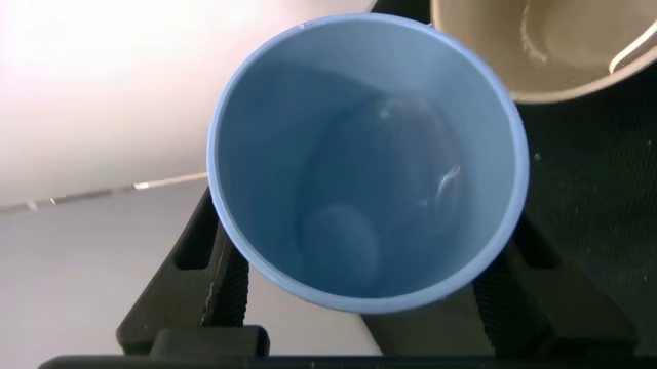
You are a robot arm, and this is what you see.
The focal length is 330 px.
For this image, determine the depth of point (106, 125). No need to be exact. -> 10 inches
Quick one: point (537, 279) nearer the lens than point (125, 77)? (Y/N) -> Y
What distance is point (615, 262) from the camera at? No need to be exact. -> 7 inches
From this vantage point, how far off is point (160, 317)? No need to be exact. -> 3 inches
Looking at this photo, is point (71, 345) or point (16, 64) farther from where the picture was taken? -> Point (71, 345)
